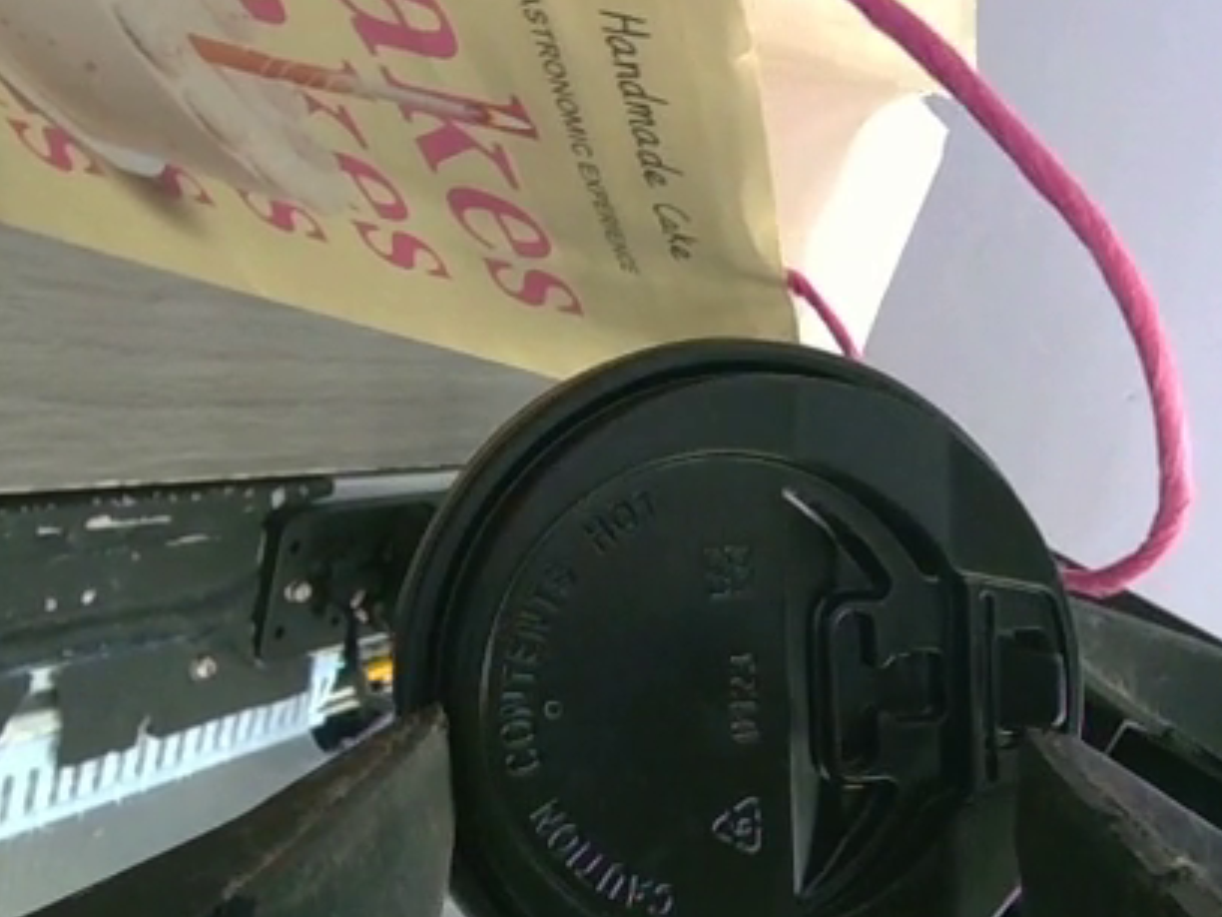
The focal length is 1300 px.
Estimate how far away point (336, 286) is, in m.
0.326
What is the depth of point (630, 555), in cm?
14.4
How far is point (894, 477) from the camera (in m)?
0.152
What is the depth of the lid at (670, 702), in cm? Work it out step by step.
Real span ≈ 7.4 cm
Opposite edges: (452, 766), (1062, 589)
Span in the image = √((1062 - 452)² + (766 - 589)²) = 635 px
Depth = focal length × real span / span in the image = 1300 × 7.4 / 635 = 15.1 cm
